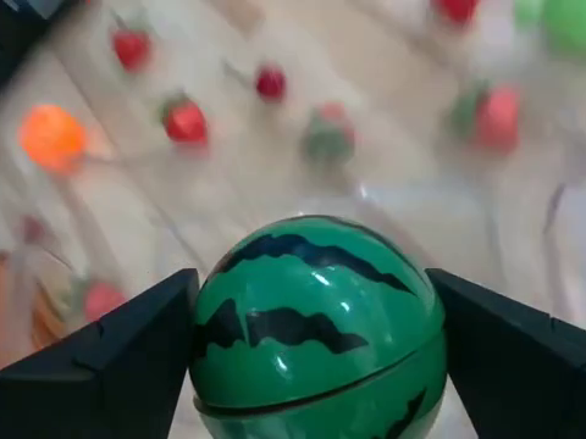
(1) What distance along the pointing axis separates the jaws from the blurred orange fruit at (53, 134) (centimeters)? A rough figure will do.
Solution: 25 centimeters
(2) how much left or right till im lined up with the blurred orange fruit at (53, 134)
Measure in centimeters. A rough figure will do.
Solution: 21 centimeters left
(3) How far is it from the fingertips to the watermelon at (315, 329) (centimeters)? A rough figure will do.
Solution: 3 centimeters
